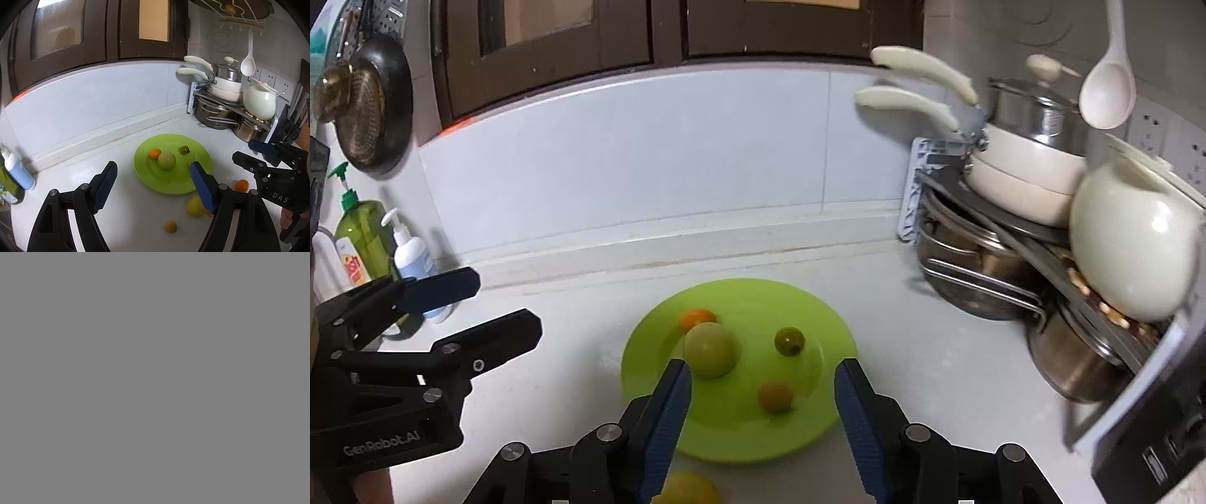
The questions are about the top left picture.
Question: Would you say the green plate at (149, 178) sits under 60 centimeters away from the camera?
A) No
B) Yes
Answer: B) Yes

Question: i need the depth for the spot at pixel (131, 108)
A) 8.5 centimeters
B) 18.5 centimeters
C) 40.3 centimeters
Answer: C) 40.3 centimeters

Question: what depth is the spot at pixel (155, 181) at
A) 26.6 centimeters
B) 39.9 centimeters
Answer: A) 26.6 centimeters

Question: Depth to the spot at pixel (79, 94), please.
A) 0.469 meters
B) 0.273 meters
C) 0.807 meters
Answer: B) 0.273 meters

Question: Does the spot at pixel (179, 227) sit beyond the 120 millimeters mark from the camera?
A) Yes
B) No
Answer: A) Yes

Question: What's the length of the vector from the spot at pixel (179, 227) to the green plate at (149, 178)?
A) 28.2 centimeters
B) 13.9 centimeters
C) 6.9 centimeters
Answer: B) 13.9 centimeters

